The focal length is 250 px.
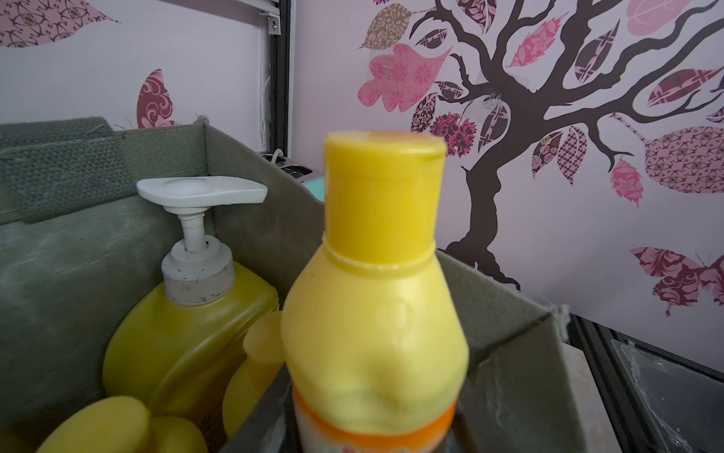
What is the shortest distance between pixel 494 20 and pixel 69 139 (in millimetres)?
534

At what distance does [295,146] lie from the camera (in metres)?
0.660

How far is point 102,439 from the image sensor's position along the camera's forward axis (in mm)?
80

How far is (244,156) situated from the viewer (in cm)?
15.0

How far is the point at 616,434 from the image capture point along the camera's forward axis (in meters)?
0.362

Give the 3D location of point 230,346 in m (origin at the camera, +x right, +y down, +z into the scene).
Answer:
(-0.083, 0.074, 0.155)

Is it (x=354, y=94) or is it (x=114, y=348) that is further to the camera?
(x=354, y=94)

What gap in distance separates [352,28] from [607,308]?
736mm

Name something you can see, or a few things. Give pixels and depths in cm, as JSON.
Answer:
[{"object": "bottle", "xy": [376, 314], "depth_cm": 5.9}]

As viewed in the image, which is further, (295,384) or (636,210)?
(636,210)

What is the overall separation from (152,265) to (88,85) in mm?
329

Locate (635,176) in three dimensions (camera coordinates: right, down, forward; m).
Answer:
(0.446, -0.063, 0.416)

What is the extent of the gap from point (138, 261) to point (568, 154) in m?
0.583

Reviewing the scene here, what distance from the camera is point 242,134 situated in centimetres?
56.9

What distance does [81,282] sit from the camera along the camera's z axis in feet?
0.444

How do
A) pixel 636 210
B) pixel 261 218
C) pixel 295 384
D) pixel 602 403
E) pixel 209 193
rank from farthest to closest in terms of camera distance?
1. pixel 636 210
2. pixel 602 403
3. pixel 261 218
4. pixel 209 193
5. pixel 295 384

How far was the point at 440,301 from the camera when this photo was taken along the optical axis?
6.6 cm

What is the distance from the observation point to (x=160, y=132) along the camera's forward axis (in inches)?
5.73
